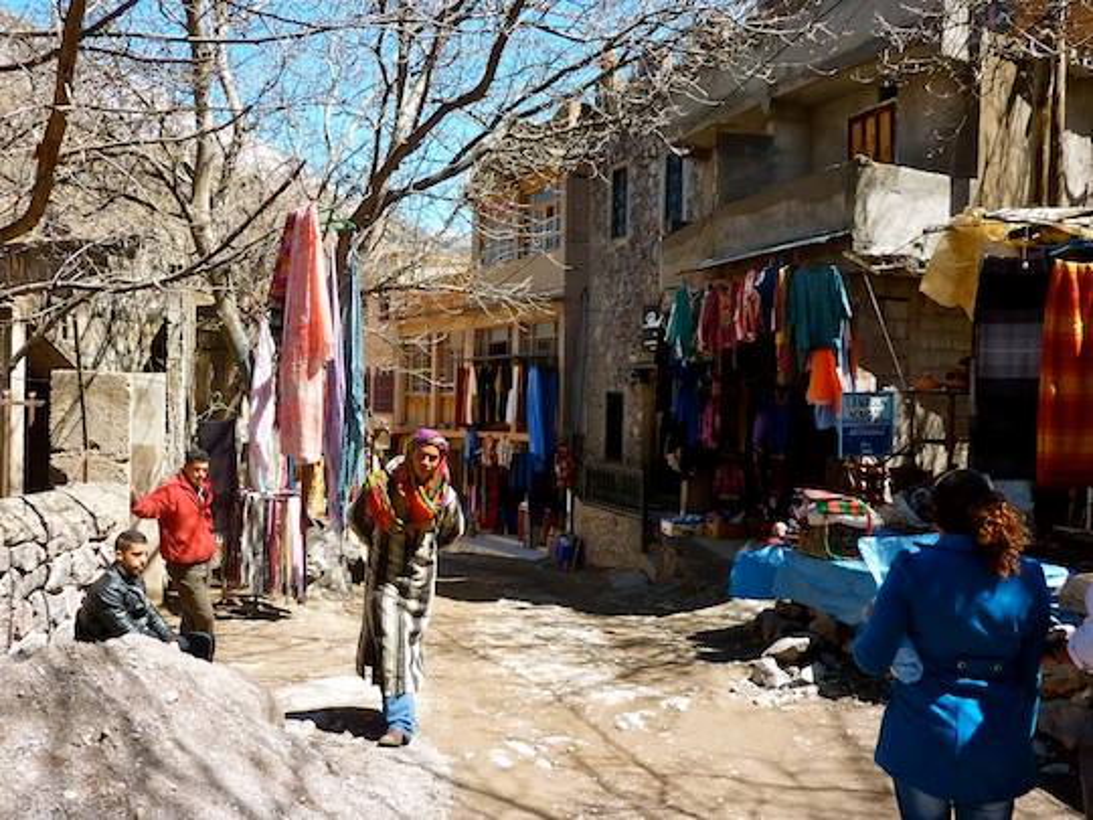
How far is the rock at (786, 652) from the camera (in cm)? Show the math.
Edge pixels: (763, 651), (808, 651)
Real size ≈ 31.1 cm
Apparent size = 808 - 763 = 45 px
Focal length ≈ 1080 px
Depth = focal length * real size / apparent size = 1080 * 31.1 / 45 = 746.4 cm
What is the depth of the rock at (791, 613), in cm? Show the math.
Edge pixels: (775, 609), (811, 616)
Real size ≈ 29.4 cm
Apparent size = sqrt((811 - 775)^2 + (616 - 609)^2) = 37 px
Depth = focal length * real size / apparent size = 1080 * 29.4 / 37 = 858.2 cm
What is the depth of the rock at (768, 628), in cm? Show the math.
Edge pixels: (770, 608), (762, 648)
Real size ≈ 31.9 cm
Apparent size = sqrt((770 - 762)^2 + (648 - 608)^2) = 41 px
Depth = focal length * real size / apparent size = 1080 * 31.9 / 41 = 840.3 cm
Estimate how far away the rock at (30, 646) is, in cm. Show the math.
Edge pixels: (8, 655), (48, 635)
Real size ≈ 28.2 cm
Apparent size = sqrt((48 - 8)^2 + (655 - 635)^2) = 45 px
Depth = focal length * real size / apparent size = 1080 * 28.2 / 45 = 676.8 cm
